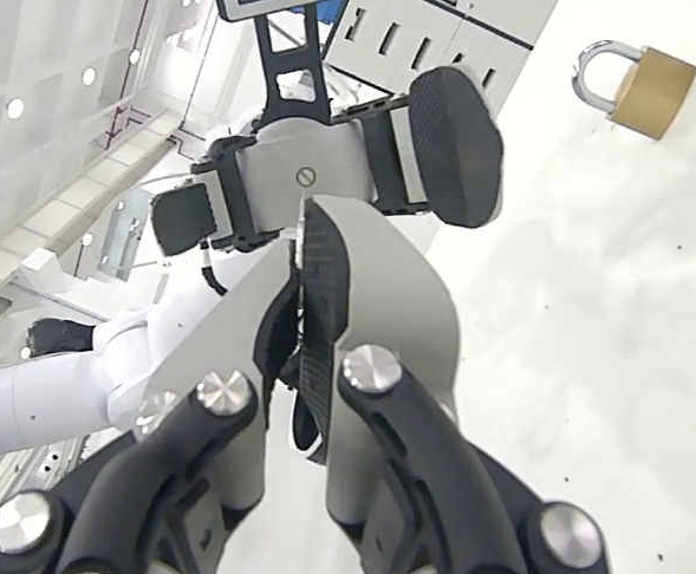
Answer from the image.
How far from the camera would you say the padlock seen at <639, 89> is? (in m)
Its depth is about 0.326 m.
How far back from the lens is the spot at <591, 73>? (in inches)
17.3 in.
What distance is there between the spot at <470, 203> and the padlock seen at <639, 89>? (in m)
That's roughly 0.204 m.
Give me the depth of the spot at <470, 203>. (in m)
It's roughly 0.187 m from the lens.
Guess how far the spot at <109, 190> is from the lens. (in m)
5.698 m from the camera.
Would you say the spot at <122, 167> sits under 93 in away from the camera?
No
